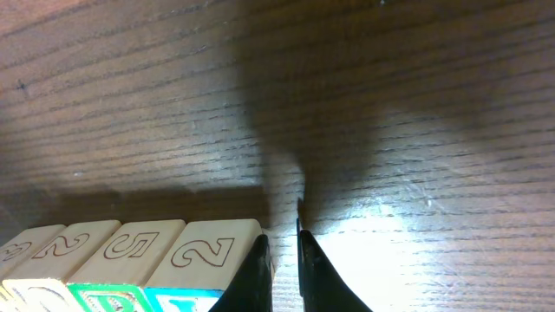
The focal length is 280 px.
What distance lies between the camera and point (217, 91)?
0.271ft

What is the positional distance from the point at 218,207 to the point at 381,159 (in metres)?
0.06

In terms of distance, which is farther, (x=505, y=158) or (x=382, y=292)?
(x=382, y=292)

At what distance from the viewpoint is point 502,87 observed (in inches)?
2.65

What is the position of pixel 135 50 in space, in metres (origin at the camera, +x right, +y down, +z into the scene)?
(-0.041, -0.030, 0.082)

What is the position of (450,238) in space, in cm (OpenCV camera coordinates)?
(5.6, 2.7, 8.9)

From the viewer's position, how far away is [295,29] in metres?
0.07

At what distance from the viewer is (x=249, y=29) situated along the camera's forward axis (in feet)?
0.24

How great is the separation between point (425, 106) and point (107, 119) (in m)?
0.10

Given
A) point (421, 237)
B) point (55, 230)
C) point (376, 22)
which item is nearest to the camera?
point (376, 22)

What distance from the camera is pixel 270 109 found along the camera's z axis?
0.268ft

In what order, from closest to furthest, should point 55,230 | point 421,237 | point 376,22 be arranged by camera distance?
point 376,22 → point 421,237 → point 55,230

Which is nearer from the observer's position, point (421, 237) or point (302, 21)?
point (302, 21)

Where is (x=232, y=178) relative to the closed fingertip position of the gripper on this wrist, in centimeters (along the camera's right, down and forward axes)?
(-1.4, -2.7, 0.1)

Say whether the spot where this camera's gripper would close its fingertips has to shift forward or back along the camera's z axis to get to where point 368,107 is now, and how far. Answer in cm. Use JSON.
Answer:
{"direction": "back", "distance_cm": 1.9}

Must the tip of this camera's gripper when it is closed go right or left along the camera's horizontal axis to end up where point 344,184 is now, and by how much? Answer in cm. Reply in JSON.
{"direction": "right", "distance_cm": 2.2}

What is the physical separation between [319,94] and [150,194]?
0.241 feet

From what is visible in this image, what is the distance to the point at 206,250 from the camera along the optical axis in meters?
0.09

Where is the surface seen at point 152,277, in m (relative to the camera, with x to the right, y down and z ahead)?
(-0.039, 0.039, 0.089)

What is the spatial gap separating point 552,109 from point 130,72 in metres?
0.11

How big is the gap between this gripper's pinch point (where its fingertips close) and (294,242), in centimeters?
1.2

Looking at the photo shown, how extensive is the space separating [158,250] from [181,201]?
1.8 centimetres

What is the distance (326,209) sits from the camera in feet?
0.31

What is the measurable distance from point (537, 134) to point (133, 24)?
0.11 meters

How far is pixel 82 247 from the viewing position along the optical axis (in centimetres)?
10.7

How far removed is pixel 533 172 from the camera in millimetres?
75

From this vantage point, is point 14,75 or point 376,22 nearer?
point 376,22
